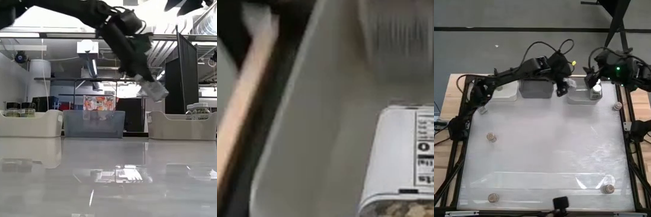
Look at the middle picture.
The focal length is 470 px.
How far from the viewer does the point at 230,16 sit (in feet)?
1.283

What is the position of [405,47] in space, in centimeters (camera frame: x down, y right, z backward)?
(-3.8, 5.1, -29.8)

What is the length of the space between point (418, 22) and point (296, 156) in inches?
4.04

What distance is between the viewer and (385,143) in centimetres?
11.3

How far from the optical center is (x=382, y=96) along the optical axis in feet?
1.056

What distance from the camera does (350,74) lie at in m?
0.321

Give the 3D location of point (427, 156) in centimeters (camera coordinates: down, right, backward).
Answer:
(1.0, 2.2, -10.2)

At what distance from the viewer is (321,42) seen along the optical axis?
276 mm

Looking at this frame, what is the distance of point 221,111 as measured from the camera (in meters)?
1.377

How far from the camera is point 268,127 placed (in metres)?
0.319

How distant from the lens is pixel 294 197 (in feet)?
0.847

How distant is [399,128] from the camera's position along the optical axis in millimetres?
120

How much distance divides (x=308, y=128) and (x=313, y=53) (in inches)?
1.64

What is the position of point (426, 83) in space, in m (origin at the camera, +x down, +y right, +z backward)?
(-0.017, 0.069, -0.319)
